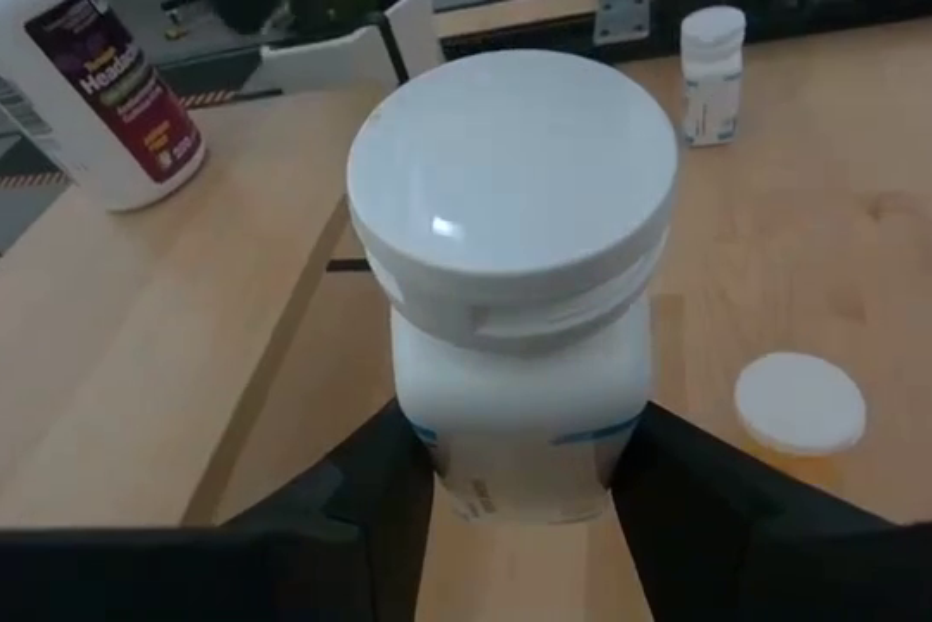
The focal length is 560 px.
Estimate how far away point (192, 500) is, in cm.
16.5
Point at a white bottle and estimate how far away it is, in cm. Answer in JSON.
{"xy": [516, 152], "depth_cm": 6.7}
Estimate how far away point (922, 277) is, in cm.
30.5
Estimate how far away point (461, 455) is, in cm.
8.6
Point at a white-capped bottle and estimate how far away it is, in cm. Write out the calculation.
Location: (711, 42)
Edge pixels: (684, 76), (741, 76)
Apparent size = 741 − 684 = 57 px
Physical size ≈ 3.7 cm
Distance from the camera = focal length × physical size ÷ apparent size = 560 × 3.7 ÷ 57 = 36.4 cm
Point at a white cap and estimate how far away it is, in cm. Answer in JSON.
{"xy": [799, 398], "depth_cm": 21.3}
